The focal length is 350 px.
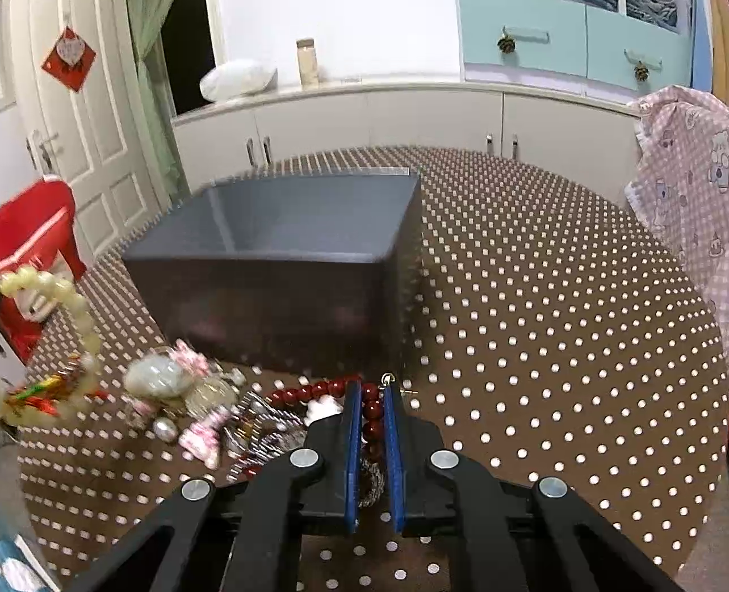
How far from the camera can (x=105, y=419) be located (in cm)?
14.6

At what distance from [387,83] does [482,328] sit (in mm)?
883

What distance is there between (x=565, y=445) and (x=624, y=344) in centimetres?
7.7

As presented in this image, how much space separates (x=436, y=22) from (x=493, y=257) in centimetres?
127.4

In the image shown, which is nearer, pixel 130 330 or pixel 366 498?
pixel 366 498

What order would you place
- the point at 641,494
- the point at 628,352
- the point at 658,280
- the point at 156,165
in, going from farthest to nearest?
1. the point at 156,165
2. the point at 658,280
3. the point at 628,352
4. the point at 641,494

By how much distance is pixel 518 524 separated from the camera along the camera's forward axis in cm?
5.9

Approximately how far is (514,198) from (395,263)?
0.231 meters

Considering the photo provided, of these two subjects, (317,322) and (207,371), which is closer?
(317,322)

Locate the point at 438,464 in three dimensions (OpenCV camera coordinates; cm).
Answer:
(1.8, 4.0, 7.5)

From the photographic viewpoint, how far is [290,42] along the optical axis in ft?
3.907

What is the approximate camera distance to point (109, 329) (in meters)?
0.207

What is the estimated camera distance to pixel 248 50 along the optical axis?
1.249 m

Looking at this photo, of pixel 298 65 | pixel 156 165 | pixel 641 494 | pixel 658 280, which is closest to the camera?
pixel 641 494

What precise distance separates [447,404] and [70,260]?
103.2cm

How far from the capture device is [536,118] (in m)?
0.751

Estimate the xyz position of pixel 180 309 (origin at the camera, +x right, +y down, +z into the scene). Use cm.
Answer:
(-9.4, 0.6, 16.2)

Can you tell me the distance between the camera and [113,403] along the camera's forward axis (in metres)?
0.154

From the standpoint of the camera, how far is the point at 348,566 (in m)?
0.094

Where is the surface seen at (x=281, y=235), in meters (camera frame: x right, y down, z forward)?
(-0.033, -0.024, 0.136)

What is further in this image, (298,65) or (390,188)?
(298,65)

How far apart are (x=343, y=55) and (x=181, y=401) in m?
1.457

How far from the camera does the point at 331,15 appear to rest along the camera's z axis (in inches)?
42.22
